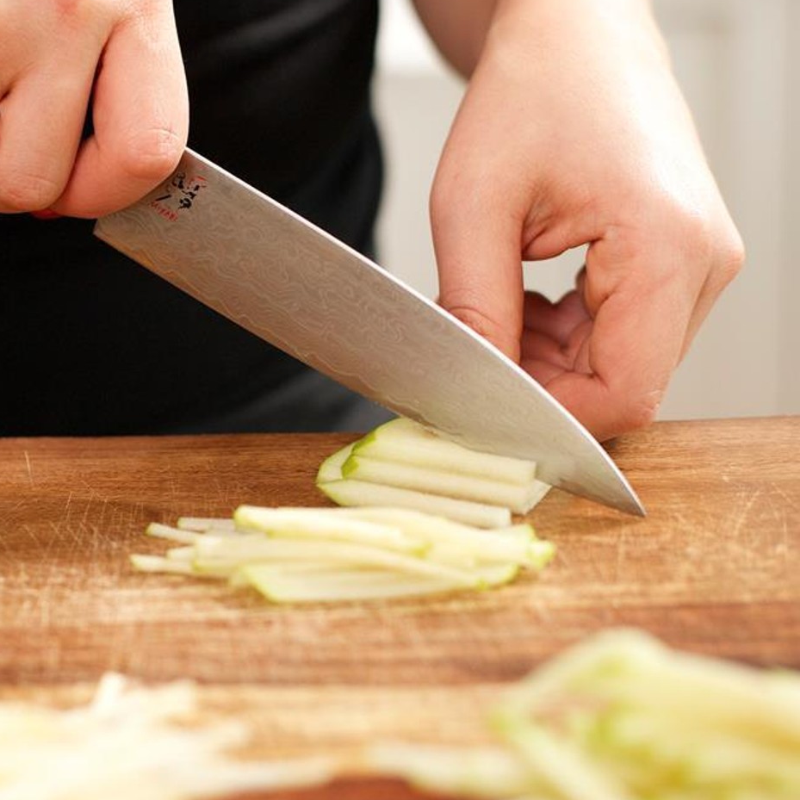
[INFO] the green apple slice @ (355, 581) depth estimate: 63cm.
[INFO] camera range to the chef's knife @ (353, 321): 70cm.
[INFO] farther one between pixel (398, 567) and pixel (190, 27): Pixel (190, 27).
